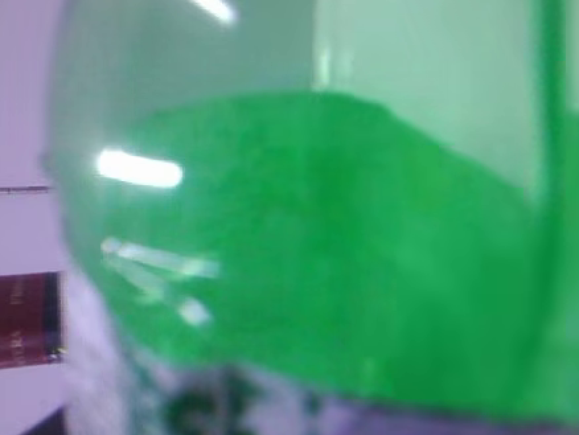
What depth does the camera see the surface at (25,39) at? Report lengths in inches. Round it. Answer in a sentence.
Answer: I'd estimate 16 inches.
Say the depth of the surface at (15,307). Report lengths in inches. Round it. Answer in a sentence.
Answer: The camera is 8 inches from the surface at (15,307).
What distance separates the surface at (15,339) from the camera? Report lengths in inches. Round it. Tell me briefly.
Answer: Around 8 inches.
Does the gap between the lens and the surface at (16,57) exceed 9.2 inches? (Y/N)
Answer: Y
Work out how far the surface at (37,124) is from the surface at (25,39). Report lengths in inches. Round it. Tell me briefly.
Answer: Straight line: 2 inches.
